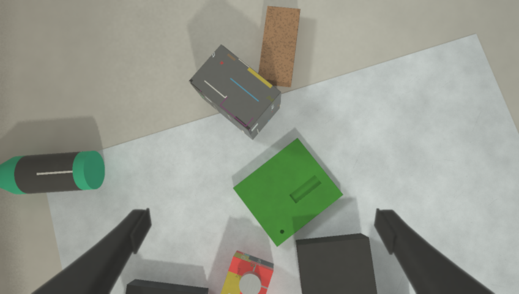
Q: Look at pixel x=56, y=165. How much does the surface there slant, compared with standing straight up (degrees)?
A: 73
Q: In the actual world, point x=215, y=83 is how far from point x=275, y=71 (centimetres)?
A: 10.1
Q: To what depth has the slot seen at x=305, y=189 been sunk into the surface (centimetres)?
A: 0.4
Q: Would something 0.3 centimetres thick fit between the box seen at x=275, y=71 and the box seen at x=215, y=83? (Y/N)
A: Y
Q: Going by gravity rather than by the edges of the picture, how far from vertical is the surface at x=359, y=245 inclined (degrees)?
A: 90
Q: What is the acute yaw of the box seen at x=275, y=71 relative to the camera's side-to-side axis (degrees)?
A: 83
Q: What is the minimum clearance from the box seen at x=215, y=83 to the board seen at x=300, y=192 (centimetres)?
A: 3.8
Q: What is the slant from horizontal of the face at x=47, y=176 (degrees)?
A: 15
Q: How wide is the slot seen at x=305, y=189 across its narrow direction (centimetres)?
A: 1.5
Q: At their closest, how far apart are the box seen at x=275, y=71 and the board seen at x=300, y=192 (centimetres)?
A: 7.8
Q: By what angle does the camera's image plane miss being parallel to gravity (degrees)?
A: 82
